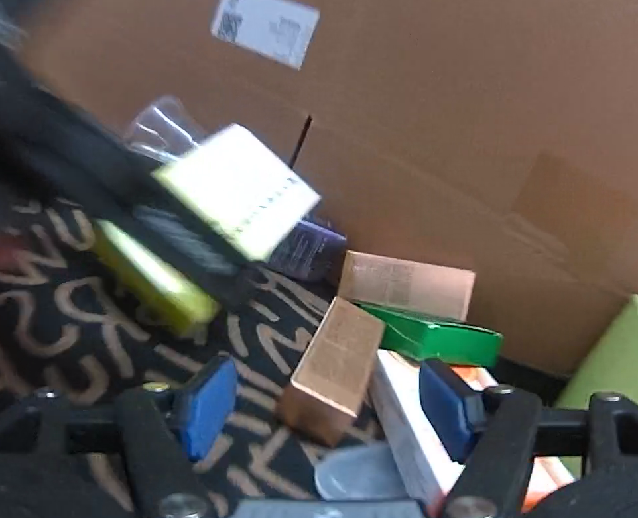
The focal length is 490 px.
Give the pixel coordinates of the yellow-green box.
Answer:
(239, 195)

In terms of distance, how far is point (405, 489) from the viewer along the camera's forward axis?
0.583ft

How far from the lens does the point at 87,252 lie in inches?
8.93

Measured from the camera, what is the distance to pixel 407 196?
11.15 inches

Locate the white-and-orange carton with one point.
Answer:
(412,426)

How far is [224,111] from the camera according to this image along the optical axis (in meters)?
0.317

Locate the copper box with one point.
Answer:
(335, 370)

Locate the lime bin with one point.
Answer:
(624, 367)

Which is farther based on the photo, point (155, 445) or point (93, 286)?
point (93, 286)

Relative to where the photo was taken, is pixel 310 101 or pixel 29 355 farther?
pixel 310 101

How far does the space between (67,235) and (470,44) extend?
23.9cm

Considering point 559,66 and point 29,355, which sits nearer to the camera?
point 29,355

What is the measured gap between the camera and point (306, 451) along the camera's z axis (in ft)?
0.596

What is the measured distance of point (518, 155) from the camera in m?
0.251

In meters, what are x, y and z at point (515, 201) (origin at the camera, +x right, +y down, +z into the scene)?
(0.110, -0.032, 0.258)

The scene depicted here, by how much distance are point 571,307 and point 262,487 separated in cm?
20.3

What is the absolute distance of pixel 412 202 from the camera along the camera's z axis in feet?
0.929

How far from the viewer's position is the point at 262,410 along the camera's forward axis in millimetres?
192

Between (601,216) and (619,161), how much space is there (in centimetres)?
3.2

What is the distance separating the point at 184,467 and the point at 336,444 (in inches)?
5.25

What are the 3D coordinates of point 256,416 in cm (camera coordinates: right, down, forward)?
(-2.5, 6.3, 18.8)
